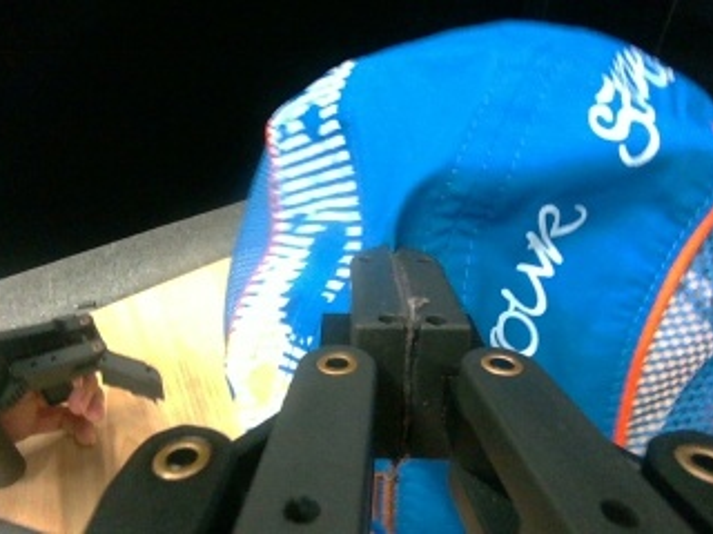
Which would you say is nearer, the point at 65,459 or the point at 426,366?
the point at 426,366

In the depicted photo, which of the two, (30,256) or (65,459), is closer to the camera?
(65,459)

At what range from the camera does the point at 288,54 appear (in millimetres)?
1092

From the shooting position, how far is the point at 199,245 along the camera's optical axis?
116.6 cm

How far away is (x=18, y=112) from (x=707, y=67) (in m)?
1.557

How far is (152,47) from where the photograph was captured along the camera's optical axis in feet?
3.195

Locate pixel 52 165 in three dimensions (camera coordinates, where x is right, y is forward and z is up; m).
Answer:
(-0.667, 1.035, 0.222)

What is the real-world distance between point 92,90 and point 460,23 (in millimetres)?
867

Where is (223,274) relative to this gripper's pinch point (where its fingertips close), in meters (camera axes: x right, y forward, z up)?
(-0.137, 0.365, -0.001)

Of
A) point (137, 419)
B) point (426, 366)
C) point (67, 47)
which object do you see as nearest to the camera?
point (426, 366)

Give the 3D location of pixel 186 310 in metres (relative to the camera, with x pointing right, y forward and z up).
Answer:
(-0.158, 0.443, -0.040)

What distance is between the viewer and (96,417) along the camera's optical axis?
1.002ft

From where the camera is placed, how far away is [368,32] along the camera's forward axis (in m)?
1.134

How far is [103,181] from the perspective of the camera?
1.101 meters

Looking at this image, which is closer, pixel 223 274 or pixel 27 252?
pixel 223 274

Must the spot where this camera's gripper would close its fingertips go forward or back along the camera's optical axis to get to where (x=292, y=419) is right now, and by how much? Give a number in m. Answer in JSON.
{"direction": "back", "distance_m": 0.053}

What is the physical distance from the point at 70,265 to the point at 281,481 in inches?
57.71

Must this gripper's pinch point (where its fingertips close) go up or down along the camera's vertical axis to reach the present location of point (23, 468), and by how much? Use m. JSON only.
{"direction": "down", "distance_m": 0.134}

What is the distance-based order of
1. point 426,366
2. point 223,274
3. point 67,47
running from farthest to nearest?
point 67,47, point 223,274, point 426,366

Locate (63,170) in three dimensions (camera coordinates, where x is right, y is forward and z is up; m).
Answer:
(-0.651, 1.049, 0.215)

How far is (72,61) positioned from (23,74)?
0.093 m

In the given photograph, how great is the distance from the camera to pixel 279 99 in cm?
114.2

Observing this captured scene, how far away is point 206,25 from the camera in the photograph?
0.988 metres

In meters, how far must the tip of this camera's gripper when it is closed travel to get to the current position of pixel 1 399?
0.257

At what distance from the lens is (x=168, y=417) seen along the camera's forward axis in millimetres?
363

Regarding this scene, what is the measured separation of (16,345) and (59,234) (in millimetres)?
1023

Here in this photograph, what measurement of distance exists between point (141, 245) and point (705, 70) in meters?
1.463
